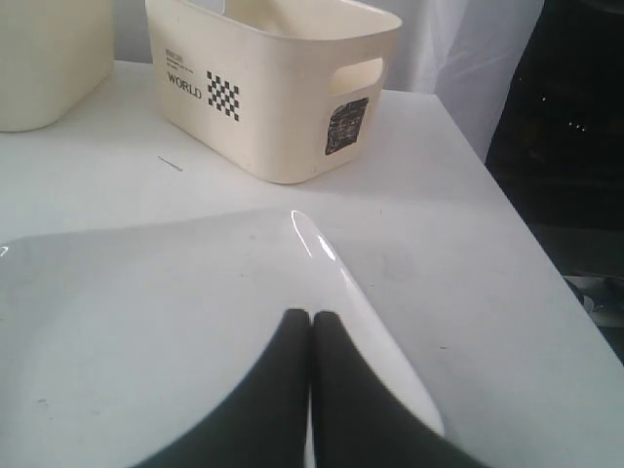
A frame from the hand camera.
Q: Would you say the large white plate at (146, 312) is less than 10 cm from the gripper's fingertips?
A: No.
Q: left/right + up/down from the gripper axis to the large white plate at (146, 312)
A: Left by 10.7 cm / down by 10.3 cm.
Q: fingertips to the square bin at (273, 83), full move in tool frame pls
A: Left by 2.6 cm / up by 3.5 cm / forward by 30.4 cm.
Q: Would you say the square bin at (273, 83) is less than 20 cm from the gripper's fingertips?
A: No.
